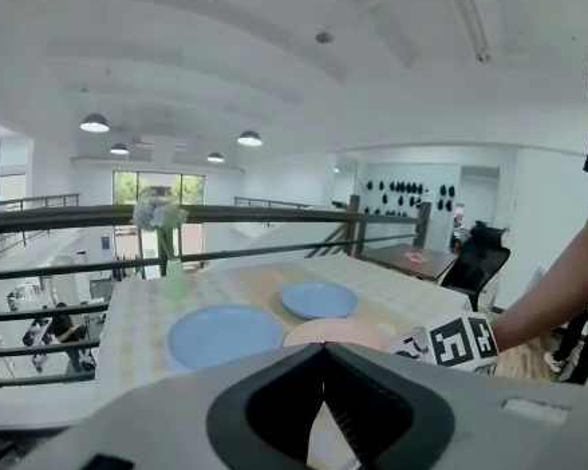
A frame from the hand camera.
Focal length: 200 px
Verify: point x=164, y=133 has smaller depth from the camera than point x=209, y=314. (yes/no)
No.

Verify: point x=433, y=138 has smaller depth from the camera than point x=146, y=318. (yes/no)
No.

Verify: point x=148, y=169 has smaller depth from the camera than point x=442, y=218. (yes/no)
No.

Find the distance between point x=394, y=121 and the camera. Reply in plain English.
Point x=394, y=121 lies at roughly 290 centimeters from the camera.

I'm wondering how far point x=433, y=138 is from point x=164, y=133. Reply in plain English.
The real-world distance between point x=164, y=133 and point x=433, y=138 is approximately 610 centimeters.

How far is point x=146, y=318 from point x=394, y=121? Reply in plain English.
Going straight from point x=146, y=318 to point x=394, y=121 covers 384 centimeters.

